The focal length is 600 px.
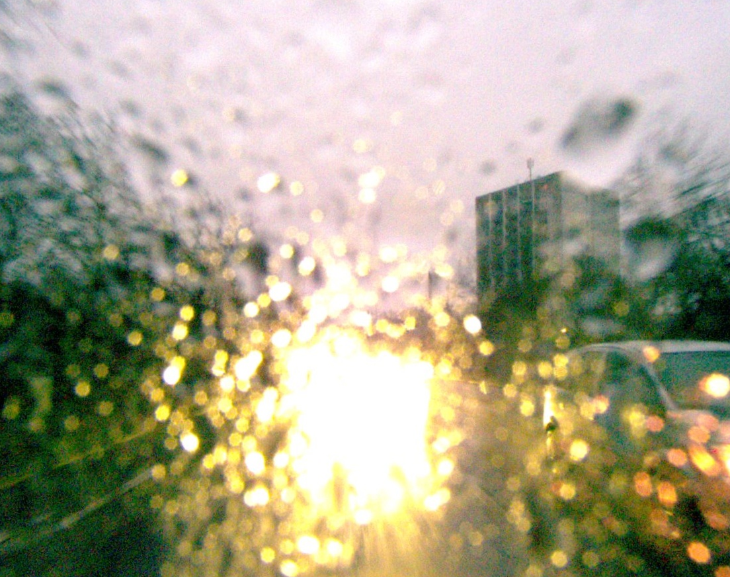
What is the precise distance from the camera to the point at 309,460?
377 inches

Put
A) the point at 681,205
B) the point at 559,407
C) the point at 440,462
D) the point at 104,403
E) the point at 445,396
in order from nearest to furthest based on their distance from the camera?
the point at 559,407 → the point at 440,462 → the point at 681,205 → the point at 104,403 → the point at 445,396

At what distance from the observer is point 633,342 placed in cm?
6611

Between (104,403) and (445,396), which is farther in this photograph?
(445,396)

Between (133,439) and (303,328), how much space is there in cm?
5111

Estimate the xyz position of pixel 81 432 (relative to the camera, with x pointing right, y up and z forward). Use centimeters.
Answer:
(-615, -311, 1255)

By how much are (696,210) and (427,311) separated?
96.2 ft

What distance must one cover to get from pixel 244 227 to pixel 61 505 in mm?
23954

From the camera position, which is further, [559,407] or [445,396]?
[445,396]

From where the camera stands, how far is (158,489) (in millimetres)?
7632

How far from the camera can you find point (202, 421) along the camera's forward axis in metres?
16.3

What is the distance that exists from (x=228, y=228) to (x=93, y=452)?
21373 millimetres

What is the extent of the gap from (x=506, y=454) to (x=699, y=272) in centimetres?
4594

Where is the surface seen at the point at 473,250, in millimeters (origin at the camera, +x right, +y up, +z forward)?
(6254, 2093, 35748)

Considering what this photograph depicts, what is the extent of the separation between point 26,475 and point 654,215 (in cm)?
1459

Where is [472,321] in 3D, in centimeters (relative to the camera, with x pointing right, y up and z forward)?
(1330, -423, 7581)

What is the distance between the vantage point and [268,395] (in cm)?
2707

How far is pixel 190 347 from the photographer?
3191cm

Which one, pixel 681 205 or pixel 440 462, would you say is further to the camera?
pixel 681 205

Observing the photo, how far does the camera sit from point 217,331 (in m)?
41.0

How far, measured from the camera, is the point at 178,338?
32534 millimetres

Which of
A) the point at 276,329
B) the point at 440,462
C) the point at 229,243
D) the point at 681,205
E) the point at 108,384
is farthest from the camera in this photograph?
the point at 276,329

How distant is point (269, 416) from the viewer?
2902 cm
